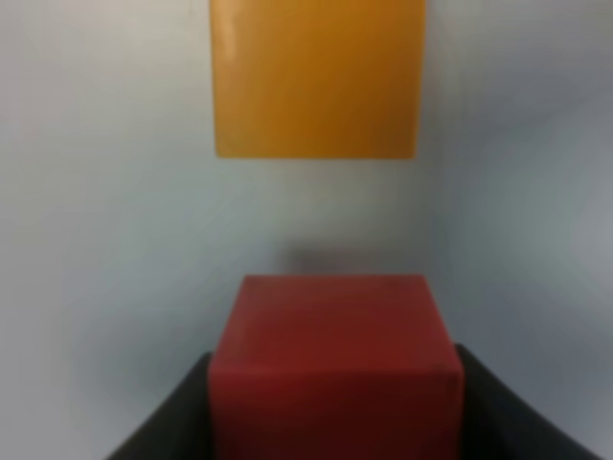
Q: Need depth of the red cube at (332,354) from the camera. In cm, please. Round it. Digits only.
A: 11
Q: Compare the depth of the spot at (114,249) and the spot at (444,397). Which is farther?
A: spot at (114,249)
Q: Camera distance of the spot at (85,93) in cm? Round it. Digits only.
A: 15
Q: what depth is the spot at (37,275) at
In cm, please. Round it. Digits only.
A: 16
